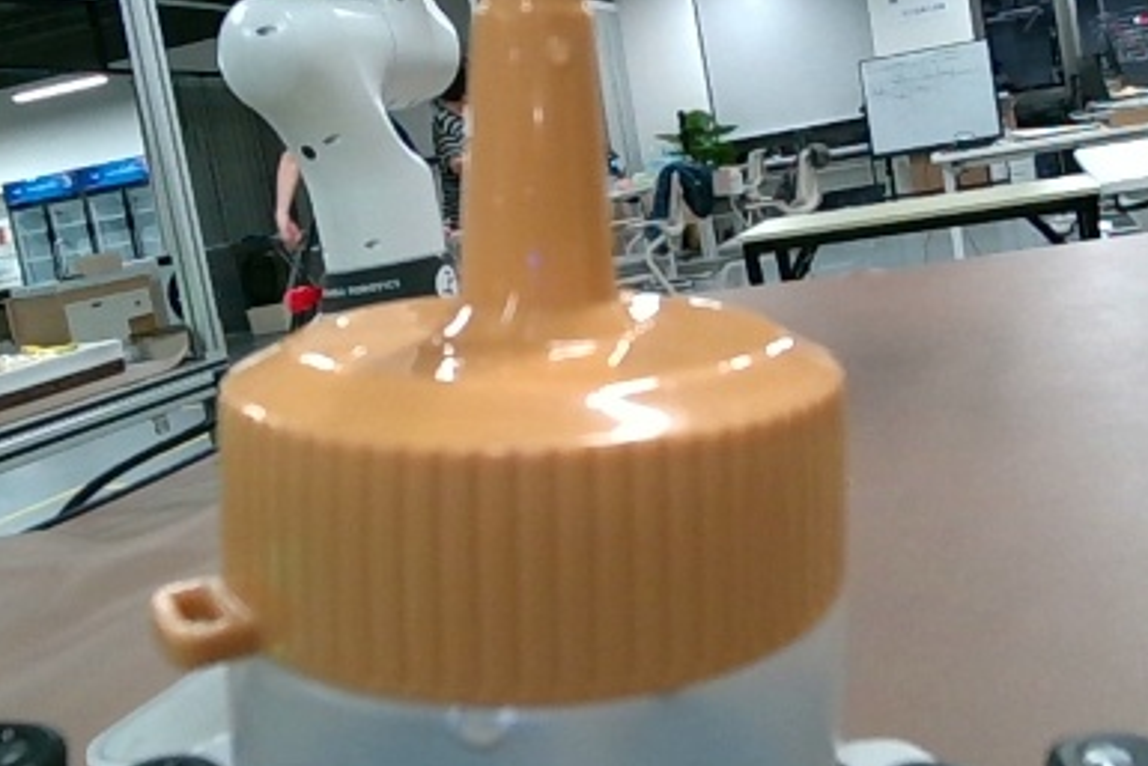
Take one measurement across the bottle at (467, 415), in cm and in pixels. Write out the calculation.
Actual span ≈ 5.2 cm
Edge pixels: (222, 415), (842, 415)
Span in the image = 842 − 222 = 620 px
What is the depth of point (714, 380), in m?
0.10
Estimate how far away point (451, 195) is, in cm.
109.6
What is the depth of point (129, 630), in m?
0.60
